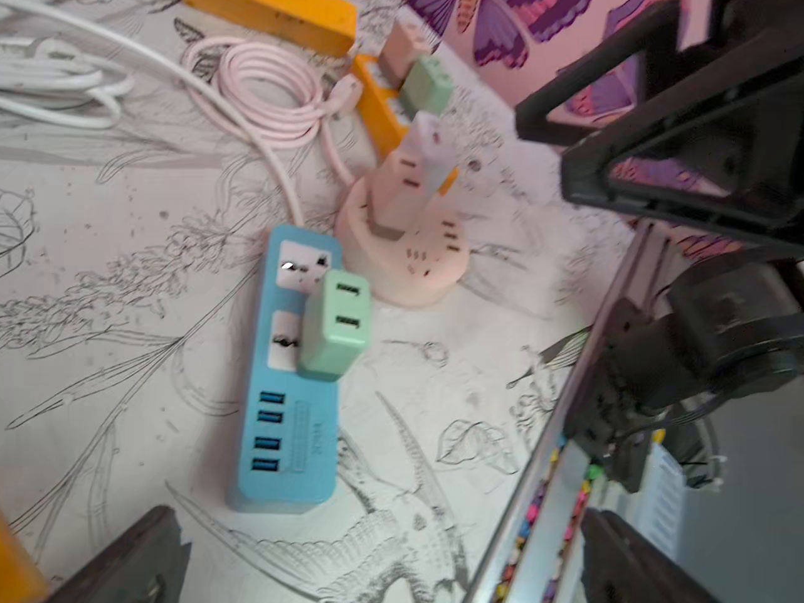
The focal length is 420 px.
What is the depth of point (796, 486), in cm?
43.1
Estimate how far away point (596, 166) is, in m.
0.14
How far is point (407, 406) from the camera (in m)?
0.28
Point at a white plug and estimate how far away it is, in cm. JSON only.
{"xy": [411, 173], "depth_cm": 28.4}
